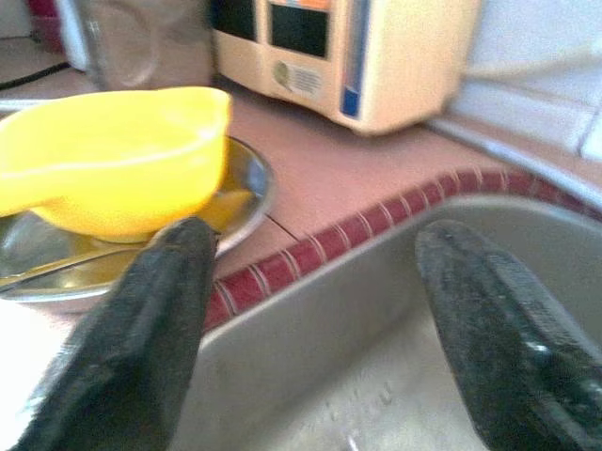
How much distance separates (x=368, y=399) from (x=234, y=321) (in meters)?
0.165

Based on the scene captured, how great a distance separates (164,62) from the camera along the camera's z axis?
14.05 inches

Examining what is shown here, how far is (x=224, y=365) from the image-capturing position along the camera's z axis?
0.189 m

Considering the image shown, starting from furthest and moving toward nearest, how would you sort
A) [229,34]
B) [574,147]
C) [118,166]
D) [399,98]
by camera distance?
[229,34] → [574,147] → [399,98] → [118,166]

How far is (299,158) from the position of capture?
0.949 feet

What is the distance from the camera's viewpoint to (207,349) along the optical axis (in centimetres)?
17.6

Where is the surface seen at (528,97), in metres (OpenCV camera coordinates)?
(0.199, -0.108, 0.331)

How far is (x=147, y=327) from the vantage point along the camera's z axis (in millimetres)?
60

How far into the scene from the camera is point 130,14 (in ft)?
1.066

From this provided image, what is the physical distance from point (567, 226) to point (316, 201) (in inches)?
6.88

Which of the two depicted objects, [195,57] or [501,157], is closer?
[501,157]

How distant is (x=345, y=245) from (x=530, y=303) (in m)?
0.159

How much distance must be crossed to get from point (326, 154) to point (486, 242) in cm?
22.2

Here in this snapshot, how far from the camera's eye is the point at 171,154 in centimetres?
16.4

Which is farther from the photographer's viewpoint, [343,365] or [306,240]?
[343,365]

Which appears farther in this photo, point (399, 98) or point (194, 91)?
point (399, 98)

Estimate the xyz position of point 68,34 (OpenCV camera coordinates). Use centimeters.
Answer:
(-27.0, -21.3, 43.2)

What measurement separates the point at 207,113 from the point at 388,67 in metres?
0.129

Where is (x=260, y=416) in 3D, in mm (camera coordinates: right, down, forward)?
(-27, 126, 238)

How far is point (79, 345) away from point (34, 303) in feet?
0.315

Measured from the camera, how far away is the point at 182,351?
7.2cm

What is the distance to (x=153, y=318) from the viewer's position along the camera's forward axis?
0.062 meters

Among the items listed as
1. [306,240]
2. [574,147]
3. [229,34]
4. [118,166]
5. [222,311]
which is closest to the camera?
[118,166]
